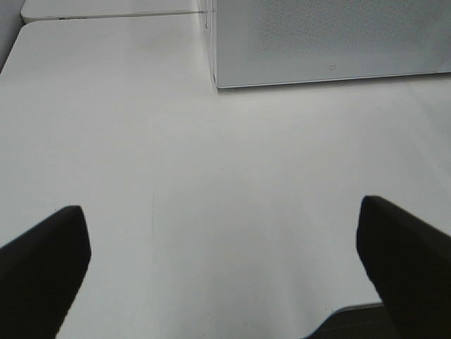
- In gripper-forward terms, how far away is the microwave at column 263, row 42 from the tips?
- 0.384m
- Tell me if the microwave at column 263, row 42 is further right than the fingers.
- Yep
